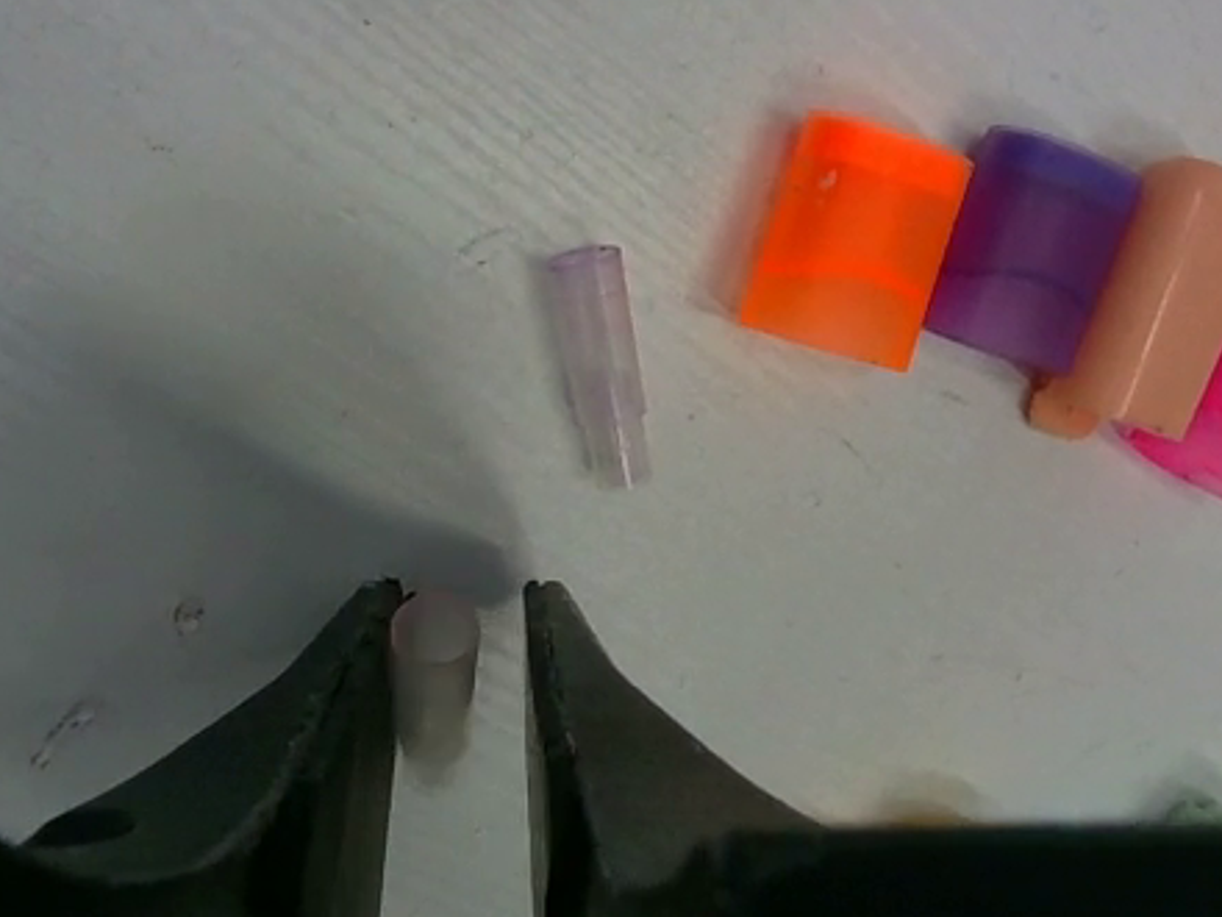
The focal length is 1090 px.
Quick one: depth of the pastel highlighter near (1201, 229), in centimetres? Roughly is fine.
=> I'd estimate 16 cm.
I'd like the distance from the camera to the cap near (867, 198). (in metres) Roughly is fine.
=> Close to 0.14 m.
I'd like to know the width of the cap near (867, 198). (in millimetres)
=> Roughly 24 mm.
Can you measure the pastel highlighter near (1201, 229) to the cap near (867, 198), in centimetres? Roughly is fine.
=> It's about 5 cm.
